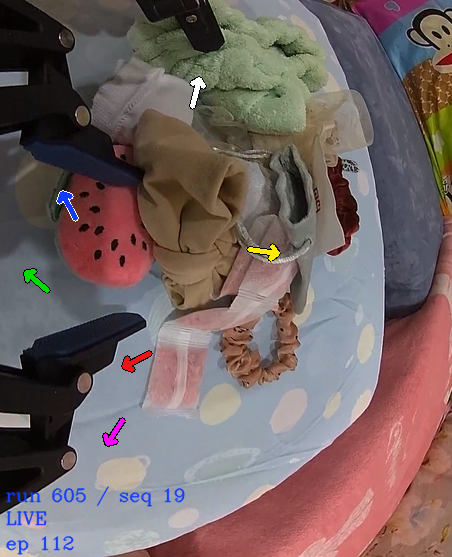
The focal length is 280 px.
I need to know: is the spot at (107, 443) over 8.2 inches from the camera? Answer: no
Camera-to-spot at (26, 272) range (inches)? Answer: 4.7
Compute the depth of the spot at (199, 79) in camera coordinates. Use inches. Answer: 5.4
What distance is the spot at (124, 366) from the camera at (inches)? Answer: 6.0
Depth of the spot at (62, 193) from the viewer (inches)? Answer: 4.5
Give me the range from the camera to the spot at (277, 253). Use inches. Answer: 4.9
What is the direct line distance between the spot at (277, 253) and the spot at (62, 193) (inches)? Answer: 4.2
